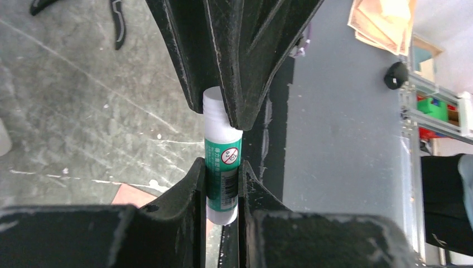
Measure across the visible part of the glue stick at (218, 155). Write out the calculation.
True span ≈ 1.8 cm
Edge pixels: (205, 156), (239, 155)
Apparent span = √((239 − 205)² + (156 − 155)²) = 34 px
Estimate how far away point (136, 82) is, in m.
0.41
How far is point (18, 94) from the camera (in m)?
0.34
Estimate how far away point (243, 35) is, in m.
0.08
